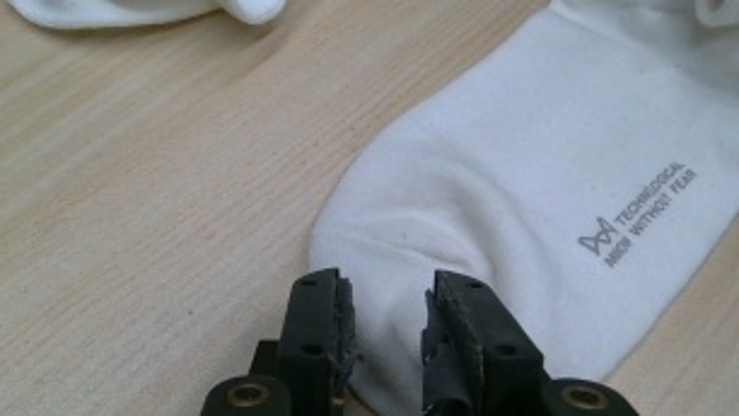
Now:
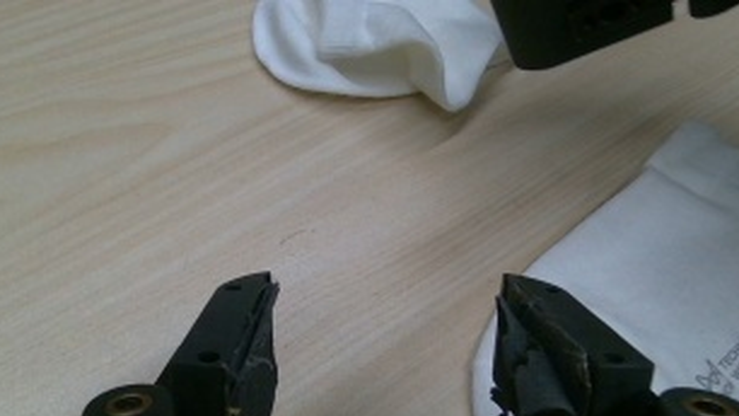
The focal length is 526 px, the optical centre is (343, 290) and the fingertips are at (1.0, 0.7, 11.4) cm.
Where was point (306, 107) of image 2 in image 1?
[73, 52]
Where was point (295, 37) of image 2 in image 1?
out of view
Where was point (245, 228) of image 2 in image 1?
out of view
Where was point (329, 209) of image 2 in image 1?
[102, 182]
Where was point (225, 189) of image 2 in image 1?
out of view
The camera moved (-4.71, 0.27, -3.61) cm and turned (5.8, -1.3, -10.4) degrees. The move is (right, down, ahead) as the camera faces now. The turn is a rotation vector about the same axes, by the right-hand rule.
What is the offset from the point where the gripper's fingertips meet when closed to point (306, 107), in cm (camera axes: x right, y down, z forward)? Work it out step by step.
In image 1: (73, 52)
Lens distortion: small
Corrected for the turn = (73, 52) rotated by (-5.8, 1.3, 10.4) degrees = (139, 75)
Parallax in x = 139 - 306 = -167 px
Pixels from centre = 139 - 343 = -204 px
Depth = (focal length · move right - pixels from centre · move ahead) / parallax = (526 · (-4.71) - (-204) · (-3.61)) / (-167) = (-2477.46 - 736.44) / (-167) = -3213.9 / (-167) = 19.2 cm
Right of the camera = (x - centre x) · depth / focal length = (306 - 343) · 19.2 / 526 = -1.4 cm
Down from the camera = (y - centre y) · depth / focal length = (107 - 290) · 19.2 / 526 = -6.7 cm
Offset = (right, down, depth) - fingertips = (-1.4, -6.7, 19.2) - (1.0, 0.7, 11.4) = (-2.4, -7.4, 7.8) cm
Between the fingers? no
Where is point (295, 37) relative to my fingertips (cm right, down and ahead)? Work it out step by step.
In image 1: out of view, so can't triangulate
Estimated depth ≈ 19.0 cm
Right of the camera = (x - centre x) · depth / focal length = (295 - 343) · 19.0 / 526 = -1.7 cm
Down from the camera = (y - centre y) · depth / focal length = (37 - 290) · 19.0 / 526 = -9.1 cm
Offset = (right, down, depth) - fingertips = (-1.7, -9.1, 19.0) - (1.0, 0.7, 11.4) = (-2.7, -9.8, 7.6) cm
Between the fingers? no
